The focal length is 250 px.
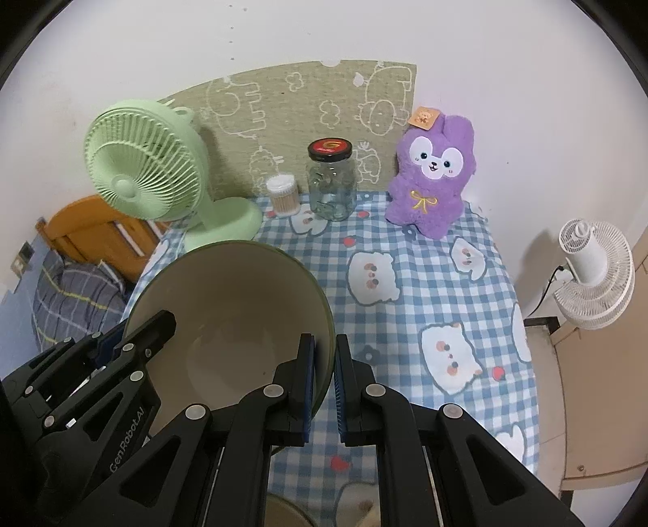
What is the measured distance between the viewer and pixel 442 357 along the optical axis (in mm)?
291

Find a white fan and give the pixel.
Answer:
[595, 267]

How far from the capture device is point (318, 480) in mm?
217

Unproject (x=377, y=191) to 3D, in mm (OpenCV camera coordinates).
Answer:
(116, -184, 493)

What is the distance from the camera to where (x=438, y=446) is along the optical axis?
0.059m

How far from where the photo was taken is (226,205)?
1.590ft

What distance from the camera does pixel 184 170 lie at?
25.4 centimetres

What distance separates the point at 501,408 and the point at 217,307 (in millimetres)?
351

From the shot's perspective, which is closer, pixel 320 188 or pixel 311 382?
pixel 311 382

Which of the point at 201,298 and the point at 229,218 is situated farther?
the point at 229,218

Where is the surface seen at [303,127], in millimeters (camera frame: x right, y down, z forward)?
(-32, -274, 392)

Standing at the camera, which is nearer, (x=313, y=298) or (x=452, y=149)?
(x=313, y=298)

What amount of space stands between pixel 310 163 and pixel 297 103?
119 mm

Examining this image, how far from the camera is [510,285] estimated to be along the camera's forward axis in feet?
1.076

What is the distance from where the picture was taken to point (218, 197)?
1.748ft

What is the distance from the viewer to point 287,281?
138 mm

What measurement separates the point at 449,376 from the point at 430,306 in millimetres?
107

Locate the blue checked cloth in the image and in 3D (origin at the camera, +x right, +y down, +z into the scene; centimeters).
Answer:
(425, 259), at (17.1, -3.1, 38.6)
